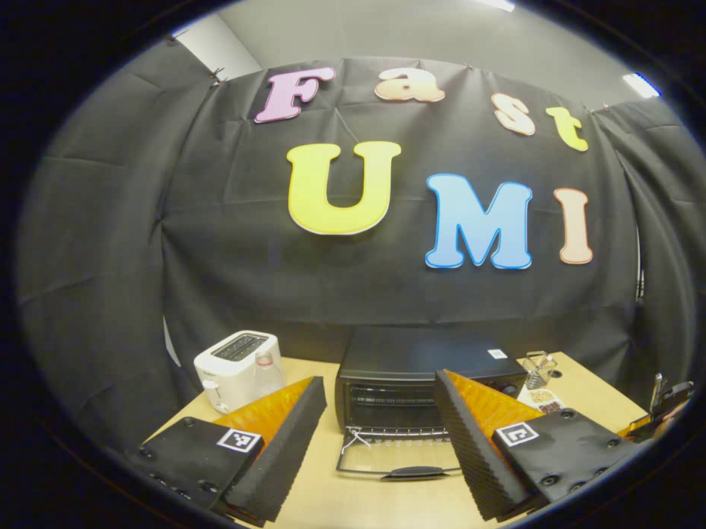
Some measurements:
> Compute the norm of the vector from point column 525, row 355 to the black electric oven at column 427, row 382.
62.6 cm
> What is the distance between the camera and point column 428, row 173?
67.9 cm
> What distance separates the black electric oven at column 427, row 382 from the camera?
33.5 cm
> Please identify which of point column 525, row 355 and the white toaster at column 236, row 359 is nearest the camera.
the white toaster at column 236, row 359
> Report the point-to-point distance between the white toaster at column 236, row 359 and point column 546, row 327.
97.5 cm
